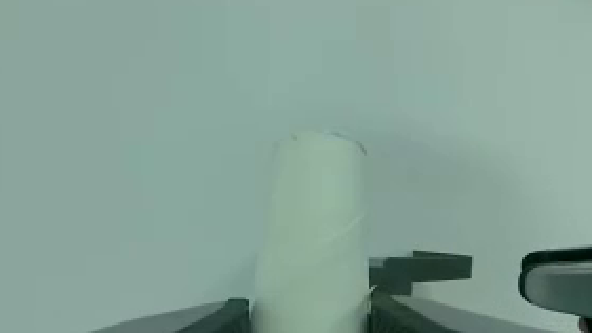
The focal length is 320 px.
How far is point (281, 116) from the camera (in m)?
0.339
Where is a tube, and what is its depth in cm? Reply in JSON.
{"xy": [308, 283], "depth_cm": 9.7}
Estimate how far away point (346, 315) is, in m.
0.096
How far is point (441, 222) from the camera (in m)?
0.386
